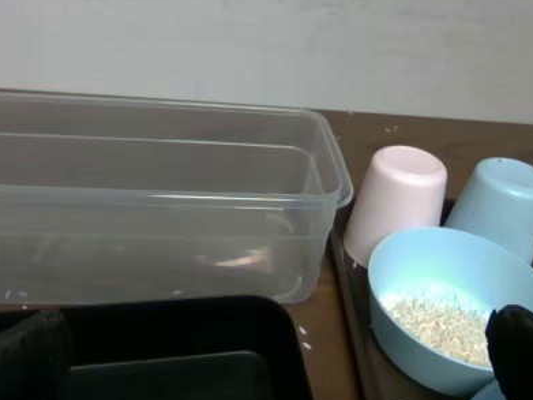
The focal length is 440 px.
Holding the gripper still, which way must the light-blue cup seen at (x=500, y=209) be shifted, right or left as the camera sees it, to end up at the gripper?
Left.
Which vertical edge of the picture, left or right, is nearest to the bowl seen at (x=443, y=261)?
Right.
